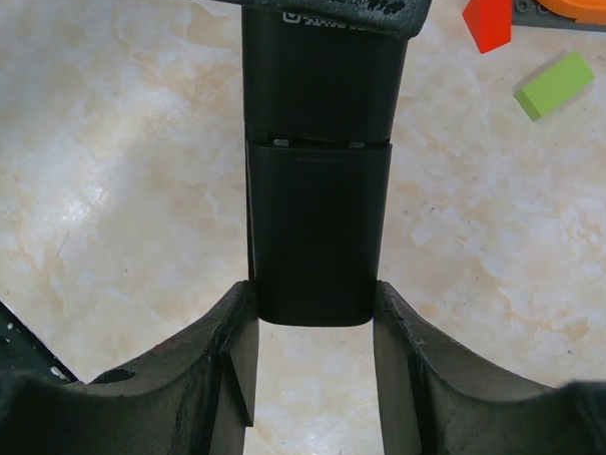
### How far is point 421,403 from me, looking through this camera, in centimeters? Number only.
6.7

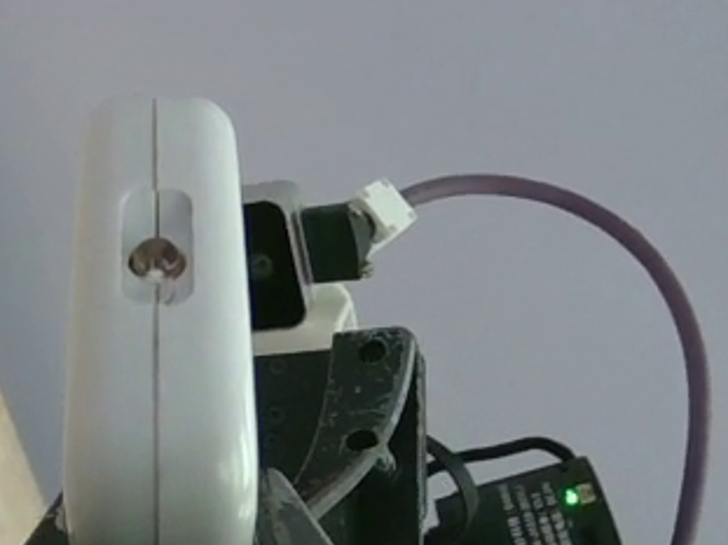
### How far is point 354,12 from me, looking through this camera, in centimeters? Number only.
76.5

